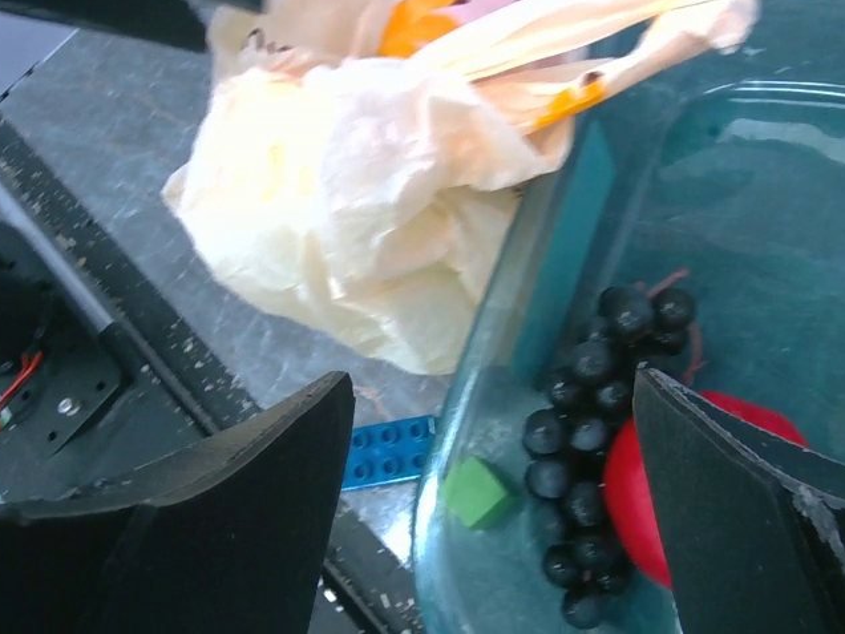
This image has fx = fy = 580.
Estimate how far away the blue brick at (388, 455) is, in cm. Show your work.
Physical size ≈ 3.1 cm
Endpoints: (384, 423), (393, 483)
Size in pixels = √((393 - 384)² + (483 - 423)²) = 61 px
Depth = focal length · physical size / size in pixels = 580 · 3.1 / 61 = 29.5 cm
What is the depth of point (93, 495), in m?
0.071
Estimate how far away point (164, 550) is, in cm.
6.5
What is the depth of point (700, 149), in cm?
32.6
